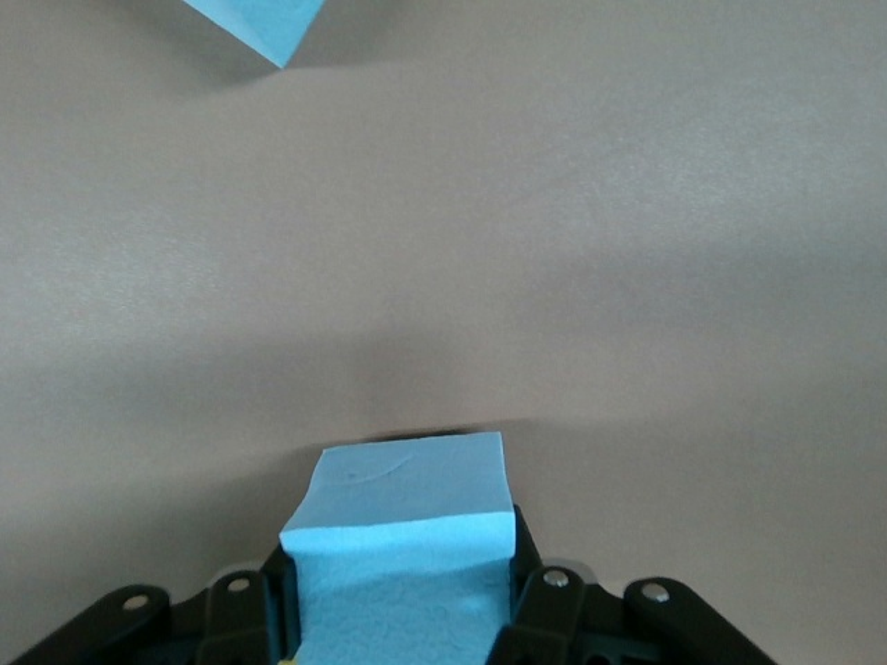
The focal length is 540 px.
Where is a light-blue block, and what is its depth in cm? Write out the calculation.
Pixel: (398, 536)
Edges: (297, 565), (515, 545)
Apparent size = √((515 − 297)² + (565 − 545)²) = 219 px
True size ≈ 5.2 cm
Depth = focal length × true size / apparent size = 540 × 5.2 / 219 = 12.8 cm
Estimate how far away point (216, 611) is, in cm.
10.5
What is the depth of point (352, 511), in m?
0.133
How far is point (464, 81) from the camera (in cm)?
18.9
